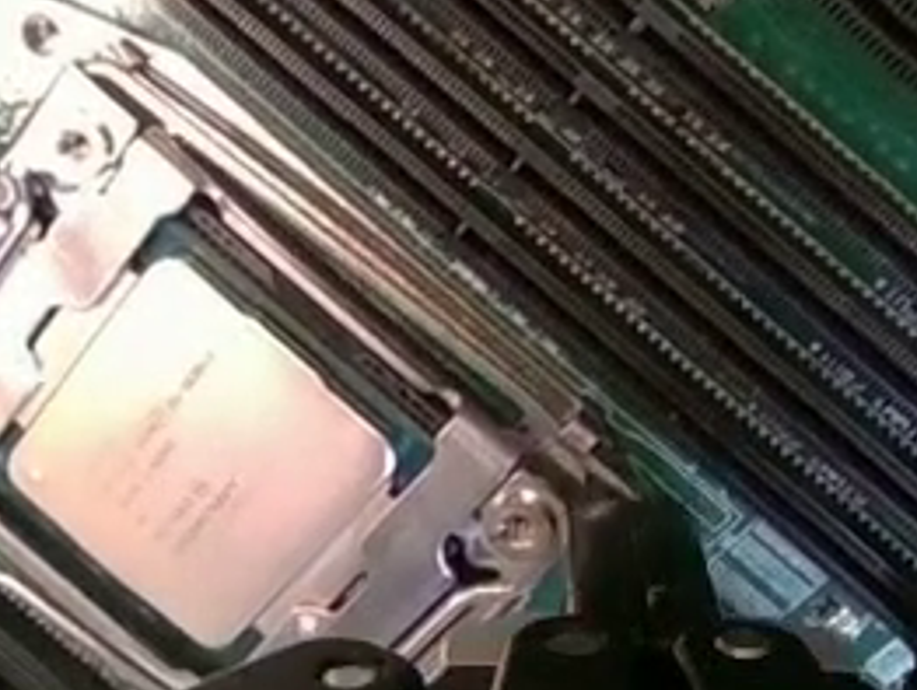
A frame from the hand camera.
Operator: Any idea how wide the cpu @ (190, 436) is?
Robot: I'd say 4.3 centimeters.
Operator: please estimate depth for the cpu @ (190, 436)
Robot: Estimated at 16.8 centimeters.
